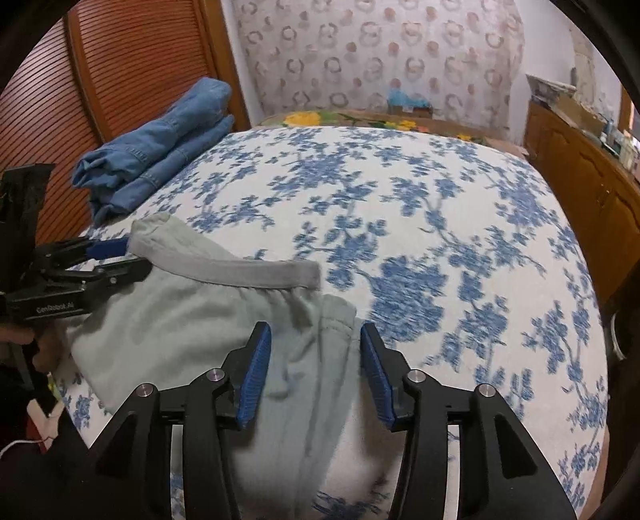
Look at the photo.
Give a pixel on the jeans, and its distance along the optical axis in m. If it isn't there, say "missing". <159, 147>, 0.282 m
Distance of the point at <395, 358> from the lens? The camera is 0.087 m from the point at <395, 358>.
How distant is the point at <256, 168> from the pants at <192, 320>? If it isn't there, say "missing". Somewhere around 0.207 m.
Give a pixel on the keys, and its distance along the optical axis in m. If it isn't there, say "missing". missing
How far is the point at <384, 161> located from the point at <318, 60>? Roughly 1.926 m.
